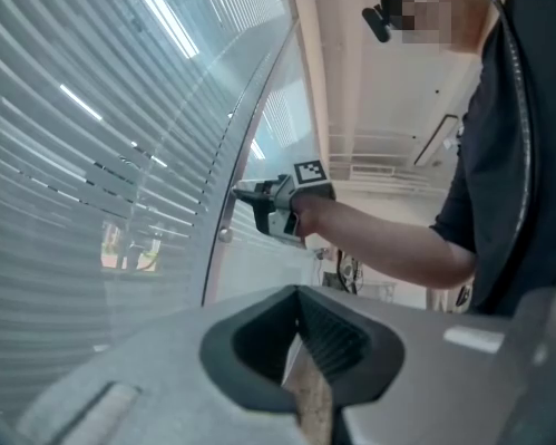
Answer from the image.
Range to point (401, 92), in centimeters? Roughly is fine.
173 cm
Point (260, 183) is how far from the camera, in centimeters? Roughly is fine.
32 cm
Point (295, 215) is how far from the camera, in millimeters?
286 mm
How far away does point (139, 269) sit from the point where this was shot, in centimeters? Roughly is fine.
21 cm
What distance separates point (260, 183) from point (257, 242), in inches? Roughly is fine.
12 in
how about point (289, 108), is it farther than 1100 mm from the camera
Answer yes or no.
no
